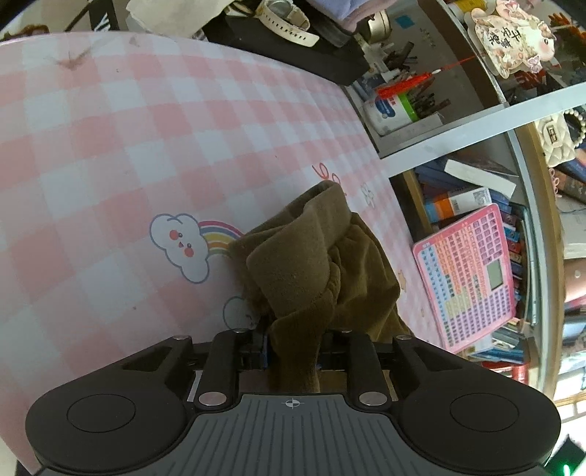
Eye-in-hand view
Prompt: Which is at a greater distance from the camera, the pink checked table cover located at column 109, row 146 or point column 437, row 363?
Response: The pink checked table cover located at column 109, row 146

Prompt: Tell me the distance from the viewpoint to the pen cup located at column 392, row 109. Roughly is fine.
Response: Approximately 481 mm

Prompt: Estimate the distance between the camera and the pink tablet located at column 472, row 275. Roughly is fine.
Response: Approximately 480 mm

Prompt: From the camera, how far is point column 166, row 186? Roughly is fine.
Response: Approximately 136 mm

Prompt: How far does the pink checked table cover located at column 109, row 146 sit from the pink tablet located at column 472, row 275? Roughly is fine.
Response: Approximately 603 mm

Prompt: How far does the camera sit from point column 186, row 301? Roughly is fine.
Response: Approximately 130 mm

Prompt: Estimate the camera's range to point column 363, row 55. Roughly is fine.
Response: Approximately 437 mm

